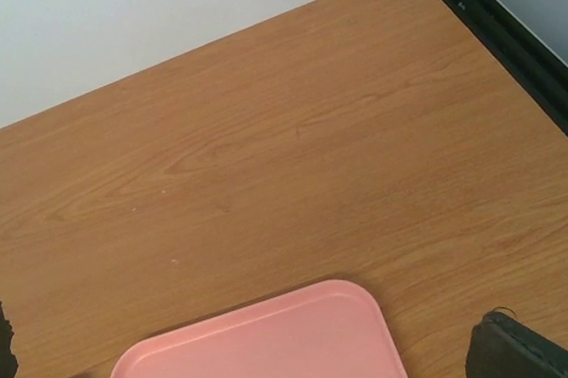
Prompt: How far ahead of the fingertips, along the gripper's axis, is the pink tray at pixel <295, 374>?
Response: 17.7 cm

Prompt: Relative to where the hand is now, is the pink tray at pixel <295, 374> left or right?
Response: Right

